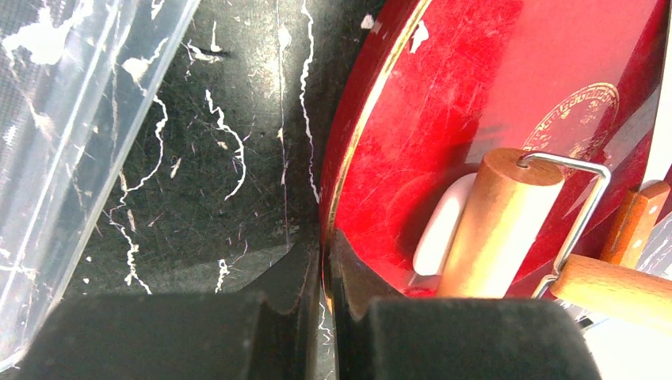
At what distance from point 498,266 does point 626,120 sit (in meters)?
0.120

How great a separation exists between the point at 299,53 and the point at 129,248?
0.286 ft

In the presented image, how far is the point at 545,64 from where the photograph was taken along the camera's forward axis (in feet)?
0.461

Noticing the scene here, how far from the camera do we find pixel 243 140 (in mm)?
111

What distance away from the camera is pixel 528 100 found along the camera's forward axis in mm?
149

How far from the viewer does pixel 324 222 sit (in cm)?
11.6

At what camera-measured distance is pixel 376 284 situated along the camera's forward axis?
3.31 inches

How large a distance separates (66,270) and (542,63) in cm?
19.5

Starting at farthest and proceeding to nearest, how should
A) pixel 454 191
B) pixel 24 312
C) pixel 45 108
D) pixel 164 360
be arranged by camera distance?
pixel 454 191 → pixel 24 312 → pixel 45 108 → pixel 164 360

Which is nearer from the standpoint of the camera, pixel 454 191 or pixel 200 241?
pixel 200 241

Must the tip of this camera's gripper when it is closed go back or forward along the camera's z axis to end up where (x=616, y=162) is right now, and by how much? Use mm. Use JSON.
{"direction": "forward", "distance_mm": 56}

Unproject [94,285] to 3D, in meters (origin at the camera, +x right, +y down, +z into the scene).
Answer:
(-0.084, 0.033, 0.121)

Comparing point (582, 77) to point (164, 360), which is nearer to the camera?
point (164, 360)

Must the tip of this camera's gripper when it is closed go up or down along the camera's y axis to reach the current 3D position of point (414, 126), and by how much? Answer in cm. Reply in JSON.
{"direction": "up", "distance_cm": 4.3}

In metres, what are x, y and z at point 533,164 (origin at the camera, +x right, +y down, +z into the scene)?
(0.085, -0.012, 0.141)

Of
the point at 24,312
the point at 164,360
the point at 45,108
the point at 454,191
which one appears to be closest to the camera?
the point at 164,360

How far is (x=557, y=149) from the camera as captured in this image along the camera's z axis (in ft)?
0.585

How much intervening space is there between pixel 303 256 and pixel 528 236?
0.099m

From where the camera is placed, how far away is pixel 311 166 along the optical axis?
128mm

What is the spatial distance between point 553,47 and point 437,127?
0.190 feet

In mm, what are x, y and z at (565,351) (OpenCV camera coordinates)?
(21, 14, 30)

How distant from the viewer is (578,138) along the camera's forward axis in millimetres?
180

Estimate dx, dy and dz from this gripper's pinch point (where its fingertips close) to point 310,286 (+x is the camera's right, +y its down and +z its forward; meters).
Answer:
(-0.003, 0.006, -0.064)

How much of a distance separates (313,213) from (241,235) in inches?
1.20

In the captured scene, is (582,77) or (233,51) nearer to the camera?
(233,51)

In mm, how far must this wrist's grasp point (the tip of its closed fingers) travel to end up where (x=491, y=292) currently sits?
83

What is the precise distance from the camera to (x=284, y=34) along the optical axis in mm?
96
